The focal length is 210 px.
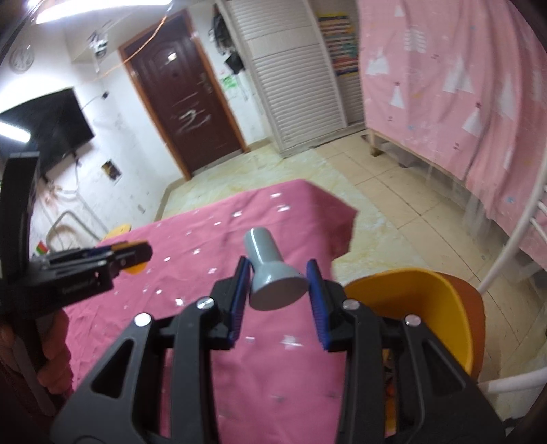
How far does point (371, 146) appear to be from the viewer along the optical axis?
1.590 m

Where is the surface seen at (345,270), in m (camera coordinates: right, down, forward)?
(0.346, 0.281, 1.000)

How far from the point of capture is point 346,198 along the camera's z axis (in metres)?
1.370

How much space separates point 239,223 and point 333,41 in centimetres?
215.1

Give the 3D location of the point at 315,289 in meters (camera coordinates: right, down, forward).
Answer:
(0.018, 0.035, 0.095)

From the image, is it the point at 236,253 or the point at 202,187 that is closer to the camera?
the point at 236,253

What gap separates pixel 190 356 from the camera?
0.051 m

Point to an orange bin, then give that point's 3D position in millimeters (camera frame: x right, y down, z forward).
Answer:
(434,314), at (259, 163, 244)

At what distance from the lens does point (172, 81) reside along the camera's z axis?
6.067 ft

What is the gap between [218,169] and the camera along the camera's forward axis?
2.452 m

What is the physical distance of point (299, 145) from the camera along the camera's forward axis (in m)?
2.034

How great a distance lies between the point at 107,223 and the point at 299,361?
1705mm

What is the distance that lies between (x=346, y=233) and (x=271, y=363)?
35.5 centimetres

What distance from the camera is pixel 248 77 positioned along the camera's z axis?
1.608 m

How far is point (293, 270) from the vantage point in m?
0.101

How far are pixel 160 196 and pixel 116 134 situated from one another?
0.954 meters

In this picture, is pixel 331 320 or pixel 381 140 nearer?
pixel 331 320
